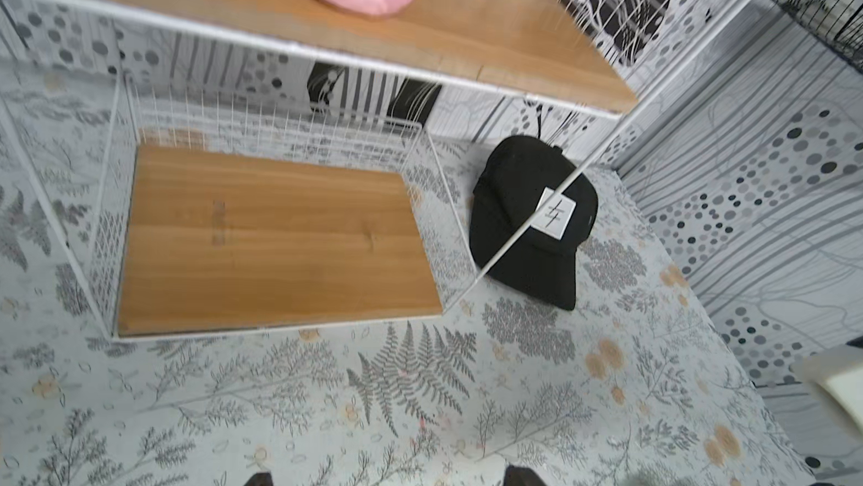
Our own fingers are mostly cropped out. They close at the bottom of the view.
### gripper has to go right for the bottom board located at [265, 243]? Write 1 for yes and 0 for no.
0

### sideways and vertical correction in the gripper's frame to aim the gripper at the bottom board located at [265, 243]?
left 121 mm and down 52 mm

